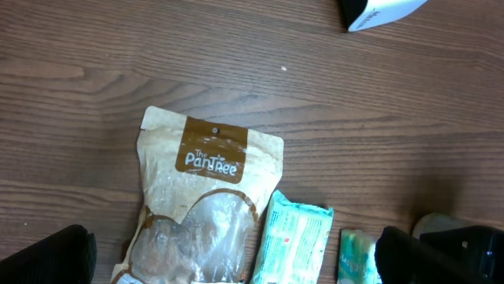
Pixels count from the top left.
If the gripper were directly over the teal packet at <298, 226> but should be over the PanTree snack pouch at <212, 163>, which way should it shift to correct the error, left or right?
Left
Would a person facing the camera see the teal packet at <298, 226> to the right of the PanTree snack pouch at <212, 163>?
No
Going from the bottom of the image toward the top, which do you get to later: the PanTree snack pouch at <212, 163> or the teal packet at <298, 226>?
The PanTree snack pouch
